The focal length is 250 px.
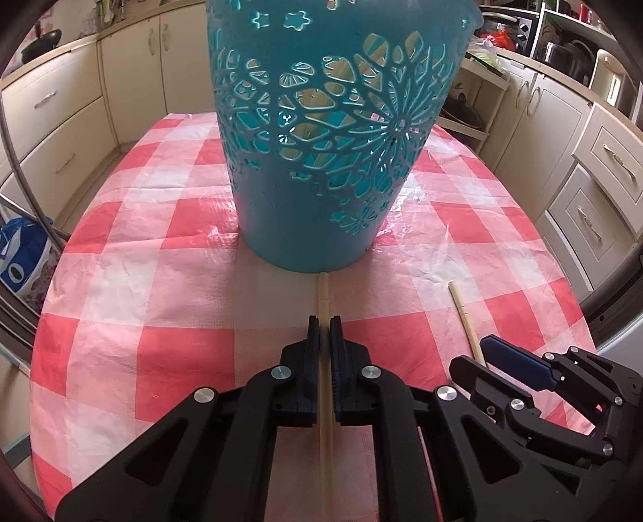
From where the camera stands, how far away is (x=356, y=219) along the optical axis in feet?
0.40

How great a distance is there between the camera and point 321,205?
10.7cm

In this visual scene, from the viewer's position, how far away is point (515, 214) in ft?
0.78

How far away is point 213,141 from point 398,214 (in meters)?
0.22

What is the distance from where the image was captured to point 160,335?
113mm

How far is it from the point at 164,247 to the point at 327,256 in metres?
0.11

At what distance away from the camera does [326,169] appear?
91 millimetres

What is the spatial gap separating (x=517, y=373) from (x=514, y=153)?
1034 mm

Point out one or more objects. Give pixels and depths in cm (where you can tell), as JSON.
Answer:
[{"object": "blue bag", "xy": [20, 257]}, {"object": "teal cut-out basket", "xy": [334, 161], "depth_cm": 8.7}]

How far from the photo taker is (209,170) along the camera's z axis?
208 millimetres

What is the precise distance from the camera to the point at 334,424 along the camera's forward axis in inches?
3.95

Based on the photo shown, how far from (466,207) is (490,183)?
10.3cm

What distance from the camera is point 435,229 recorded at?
19.6cm

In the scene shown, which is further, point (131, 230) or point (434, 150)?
point (434, 150)

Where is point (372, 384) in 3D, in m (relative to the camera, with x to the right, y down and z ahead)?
(0.017, 0.041, 0.074)

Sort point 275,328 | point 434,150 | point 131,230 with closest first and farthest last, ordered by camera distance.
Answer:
1. point 275,328
2. point 131,230
3. point 434,150

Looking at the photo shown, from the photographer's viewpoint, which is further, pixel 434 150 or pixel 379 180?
pixel 434 150

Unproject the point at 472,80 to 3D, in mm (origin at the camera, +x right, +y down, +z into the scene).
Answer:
(717, -850, 759)
